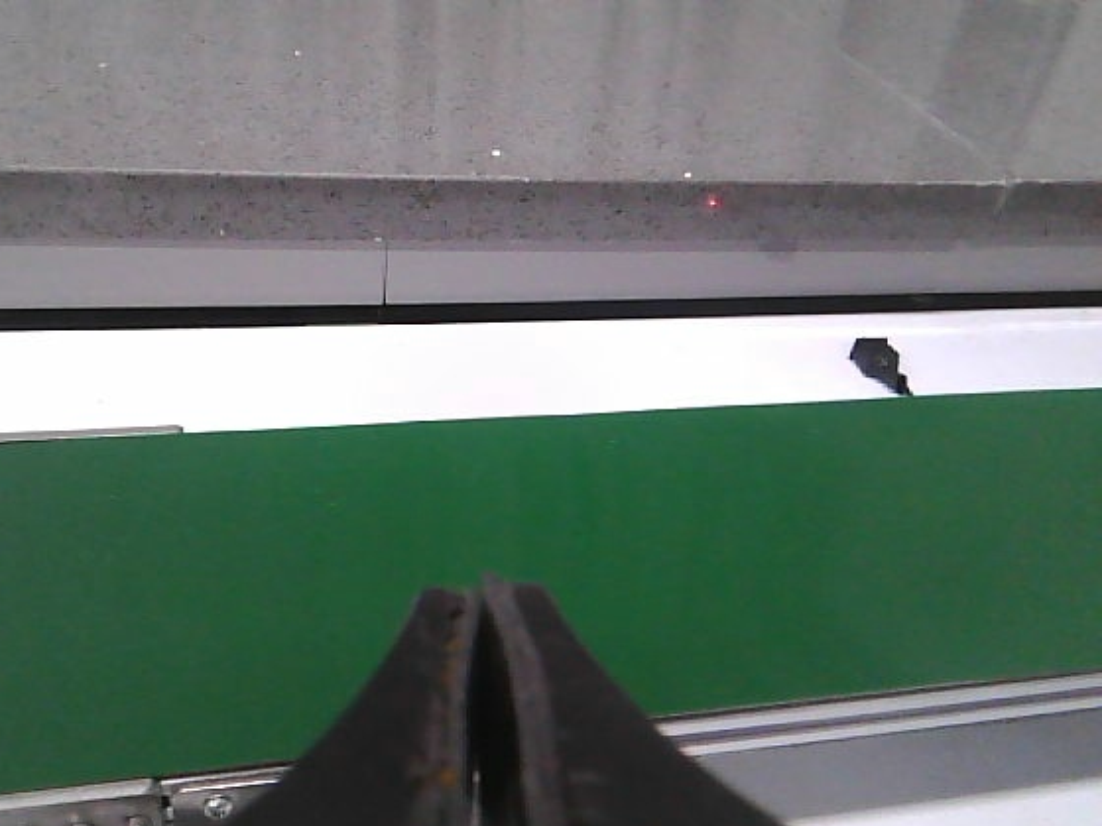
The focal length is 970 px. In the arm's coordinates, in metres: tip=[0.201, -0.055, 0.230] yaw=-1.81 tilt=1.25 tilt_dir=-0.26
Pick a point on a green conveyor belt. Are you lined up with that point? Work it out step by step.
Green conveyor belt: pixel (164, 604)
Going straight down, the gripper lands: below the picture
Offset right in the picture ≈ -0.086 m
Offset up in the picture ≈ 0.145 m
Picture right, in the arm's axes = (cos(yaw), sin(yaw)) = (cos(-1.81), sin(-1.81)) = (-0.237, -0.972)
Picture up, in the arm's axes = (-sin(yaw), cos(yaw)) = (0.972, -0.237)
Move = offset right × picture right + offset up × picture up = -0.086 × (-0.237, -0.972) + 0.145 × (0.972, -0.237) = (0.161, 0.049) m
Goal = tip + move = (0.201, -0.055) + (0.161, 0.049) = (0.362, -0.006) m
Distance to move = √(0.161² + 0.049²) = 0.168 m
Lined up (within 0.02 m)? 0.168 ≥ 0.02, so no
